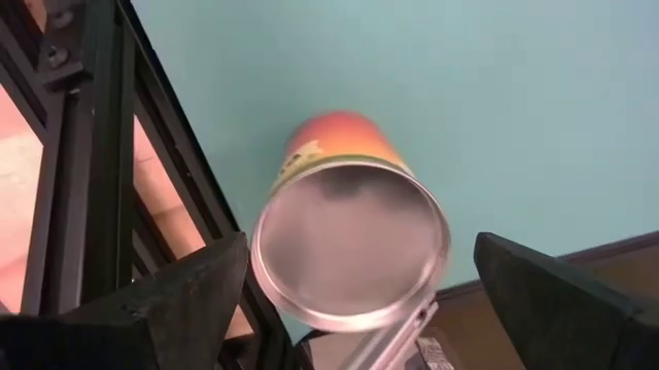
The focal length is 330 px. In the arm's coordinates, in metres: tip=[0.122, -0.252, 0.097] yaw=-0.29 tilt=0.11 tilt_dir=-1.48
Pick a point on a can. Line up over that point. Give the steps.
Can: at (351, 237)
Where the gripper would land: (360, 231)
Offset right in the image ~ -0.003 m
Offset up in the image ~ -0.003 m
Image right, in the arm's axes = (cos(yaw), sin(yaw)) = (cos(-0.29), sin(-0.29)) = (0.958, -0.286)
Image up, in the arm's axes = (-sin(yaw), cos(yaw)) = (0.286, 0.958)
Move = offset right * image right + offset up * image up = -0.003 * (0.958, -0.286) + (-0.003) * (0.286, 0.958) = (-0.004, -0.002) m
New position = tip + move = (0.122, -0.252) + (-0.004, -0.002) = (0.118, -0.254) m
Length of the move = sqrt((-0.004)**2 + (-0.002)**2) = 0.004 m
Lined up before moving (within 0.02 m)? 0.004 < 0.02, so yes
